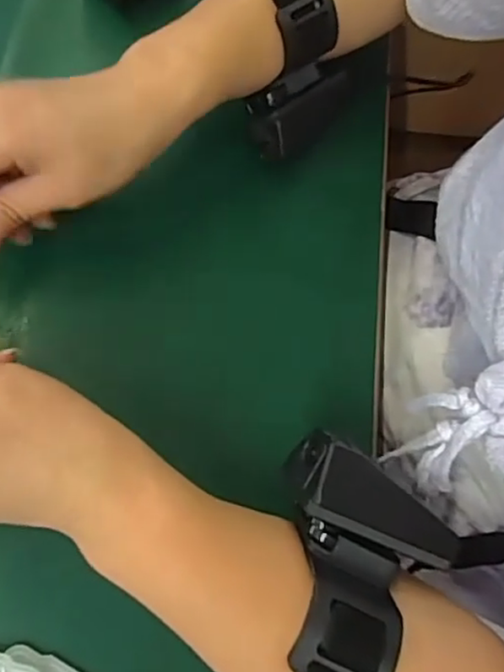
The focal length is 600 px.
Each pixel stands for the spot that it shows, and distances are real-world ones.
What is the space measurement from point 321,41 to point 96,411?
22.3 cm

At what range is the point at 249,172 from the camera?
34.0 cm

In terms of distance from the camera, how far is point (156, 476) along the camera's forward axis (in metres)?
0.222

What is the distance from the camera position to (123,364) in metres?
0.315

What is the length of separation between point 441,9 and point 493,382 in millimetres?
205

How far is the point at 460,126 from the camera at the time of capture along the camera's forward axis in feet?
2.299

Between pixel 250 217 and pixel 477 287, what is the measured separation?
12.3cm

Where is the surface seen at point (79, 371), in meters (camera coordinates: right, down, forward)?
(-0.094, 0.017, 0.306)

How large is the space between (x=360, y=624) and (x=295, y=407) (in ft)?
0.378

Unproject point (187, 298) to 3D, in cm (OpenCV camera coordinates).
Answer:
(-3.9, -2.4, 33.0)

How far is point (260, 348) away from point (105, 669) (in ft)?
0.547

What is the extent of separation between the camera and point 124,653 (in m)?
0.269

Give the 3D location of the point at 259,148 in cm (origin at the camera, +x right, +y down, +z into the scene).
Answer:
(0.1, -11.0, 33.8)

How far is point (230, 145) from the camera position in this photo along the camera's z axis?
33.3 centimetres

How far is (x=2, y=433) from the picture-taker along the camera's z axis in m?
0.199

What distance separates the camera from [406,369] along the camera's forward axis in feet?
1.196

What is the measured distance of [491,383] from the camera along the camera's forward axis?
249mm
